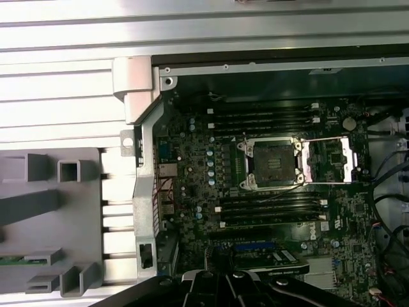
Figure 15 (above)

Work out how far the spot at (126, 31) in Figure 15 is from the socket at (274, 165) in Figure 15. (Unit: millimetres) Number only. 301
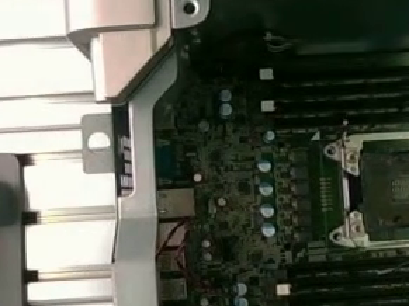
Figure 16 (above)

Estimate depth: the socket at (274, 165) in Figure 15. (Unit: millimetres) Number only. 363
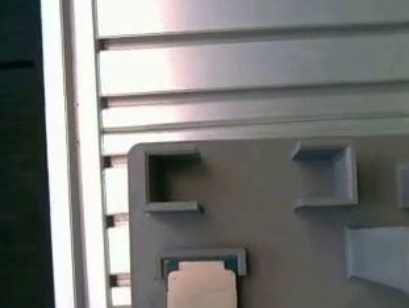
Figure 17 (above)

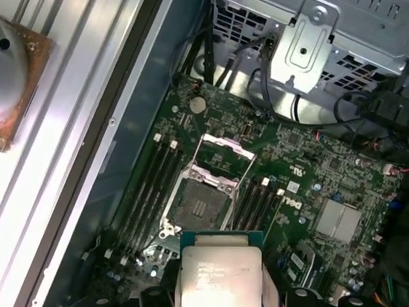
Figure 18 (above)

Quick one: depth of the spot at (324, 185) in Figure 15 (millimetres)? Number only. 366
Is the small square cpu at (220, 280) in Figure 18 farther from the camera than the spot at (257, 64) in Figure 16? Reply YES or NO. NO
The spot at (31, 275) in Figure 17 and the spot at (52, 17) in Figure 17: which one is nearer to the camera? spot at (52, 17) in Figure 17
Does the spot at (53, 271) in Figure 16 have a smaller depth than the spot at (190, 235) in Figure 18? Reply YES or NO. NO
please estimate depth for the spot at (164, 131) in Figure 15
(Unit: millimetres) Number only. 353
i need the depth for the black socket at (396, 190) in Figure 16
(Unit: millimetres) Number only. 358
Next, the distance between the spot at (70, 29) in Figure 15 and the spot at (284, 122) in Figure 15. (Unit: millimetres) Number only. 352
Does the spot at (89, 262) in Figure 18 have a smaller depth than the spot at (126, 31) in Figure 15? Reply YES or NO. YES
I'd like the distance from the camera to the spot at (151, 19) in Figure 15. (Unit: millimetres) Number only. 386
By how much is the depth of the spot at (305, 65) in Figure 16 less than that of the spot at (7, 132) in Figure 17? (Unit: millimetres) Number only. 855
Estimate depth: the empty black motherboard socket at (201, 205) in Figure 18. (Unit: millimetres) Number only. 349
